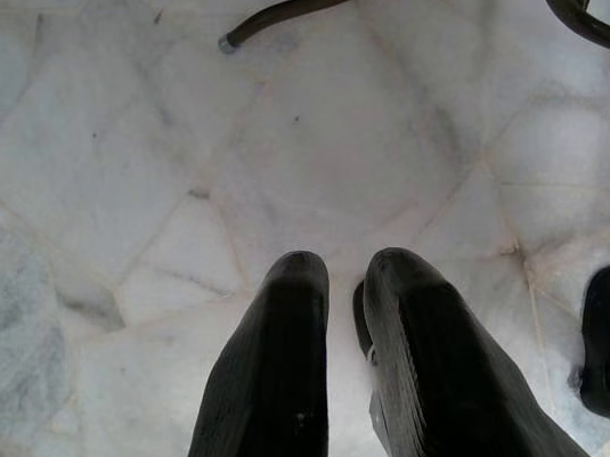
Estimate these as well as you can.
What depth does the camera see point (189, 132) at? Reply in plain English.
Somewhere near 70.6 centimetres.
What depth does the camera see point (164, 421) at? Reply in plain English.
Somewhere near 69.3 centimetres.
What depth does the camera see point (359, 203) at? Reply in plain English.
Somewhere near 66.5 centimetres.
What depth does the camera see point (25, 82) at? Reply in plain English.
Somewhere near 76.6 centimetres.
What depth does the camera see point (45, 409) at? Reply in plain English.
Somewhere near 72.0 centimetres.
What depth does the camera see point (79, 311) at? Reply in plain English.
Somewhere near 71.9 centimetres.
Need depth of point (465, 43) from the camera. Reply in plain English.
Roughly 65.9 centimetres.
